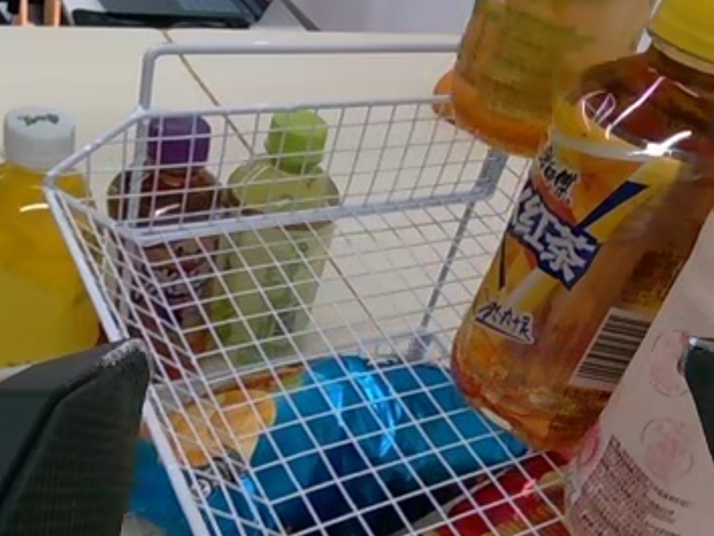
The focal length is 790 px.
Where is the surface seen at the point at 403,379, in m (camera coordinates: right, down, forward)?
(0.021, 0.052, 0.364)

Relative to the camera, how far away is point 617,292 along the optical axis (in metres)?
0.22

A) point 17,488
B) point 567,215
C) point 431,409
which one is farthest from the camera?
point 431,409

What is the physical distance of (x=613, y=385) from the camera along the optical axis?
23.8 centimetres

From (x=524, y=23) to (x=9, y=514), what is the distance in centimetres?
24.2

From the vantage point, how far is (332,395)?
1.145 feet

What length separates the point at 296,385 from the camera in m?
0.36

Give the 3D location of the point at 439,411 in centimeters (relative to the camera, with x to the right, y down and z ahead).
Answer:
(3.7, 6.4, 35.1)

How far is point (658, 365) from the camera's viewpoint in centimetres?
20.9

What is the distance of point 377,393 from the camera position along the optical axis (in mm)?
352

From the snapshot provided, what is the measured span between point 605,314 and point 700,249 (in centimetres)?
4.1

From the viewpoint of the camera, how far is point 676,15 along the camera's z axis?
19.5 cm

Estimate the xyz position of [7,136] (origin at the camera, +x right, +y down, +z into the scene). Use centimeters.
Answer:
(-15.8, -5.9, 35.8)

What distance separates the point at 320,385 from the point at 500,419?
0.11 m

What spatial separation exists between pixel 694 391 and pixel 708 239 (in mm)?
98

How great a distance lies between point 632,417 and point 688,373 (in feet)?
0.37

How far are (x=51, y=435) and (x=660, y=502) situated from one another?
0.577 ft

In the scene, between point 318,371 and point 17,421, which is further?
point 318,371

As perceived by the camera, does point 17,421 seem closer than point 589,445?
Yes

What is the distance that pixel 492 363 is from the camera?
0.846 feet

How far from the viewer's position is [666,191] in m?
0.20

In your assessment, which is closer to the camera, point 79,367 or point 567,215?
point 79,367

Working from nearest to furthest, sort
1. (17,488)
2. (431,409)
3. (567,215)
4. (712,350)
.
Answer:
1. (17,488)
2. (712,350)
3. (567,215)
4. (431,409)
